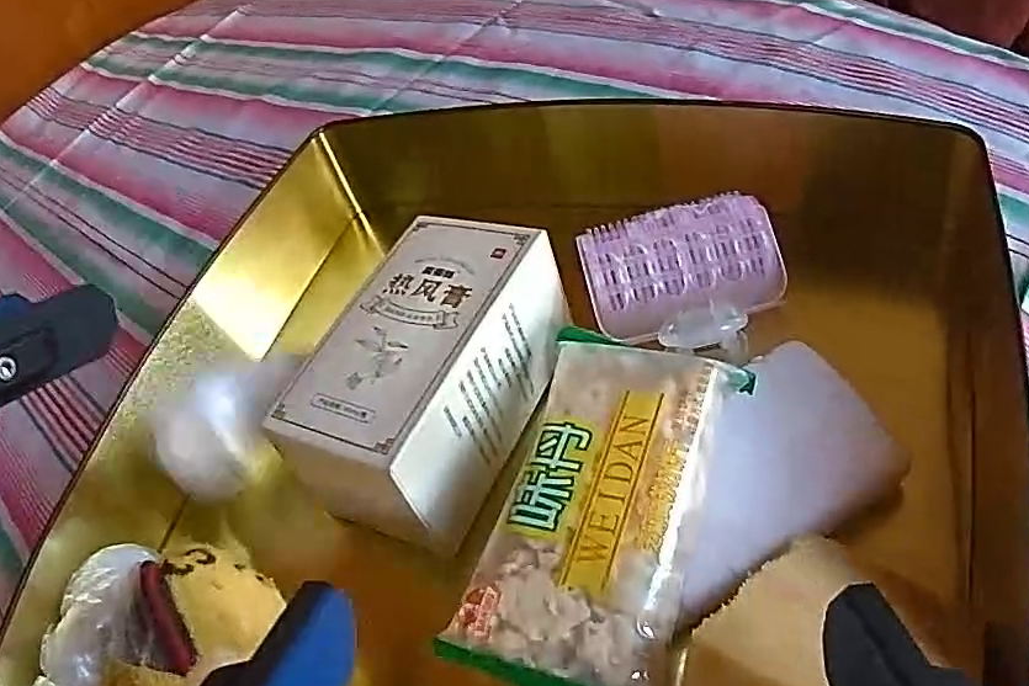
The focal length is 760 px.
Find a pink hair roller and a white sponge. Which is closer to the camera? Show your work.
Pink hair roller: pixel (680, 260), depth ≈ 24.2 cm
White sponge: pixel (794, 473), depth ≈ 20.1 cm
Compare the depths: 20.1 < 24.2
Answer: white sponge
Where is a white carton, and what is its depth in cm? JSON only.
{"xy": [423, 373], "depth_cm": 20.6}
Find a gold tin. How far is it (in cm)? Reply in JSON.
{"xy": [1003, 313], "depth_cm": 18.5}
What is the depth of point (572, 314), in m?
0.278
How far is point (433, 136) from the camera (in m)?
0.302
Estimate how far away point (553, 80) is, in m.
0.387
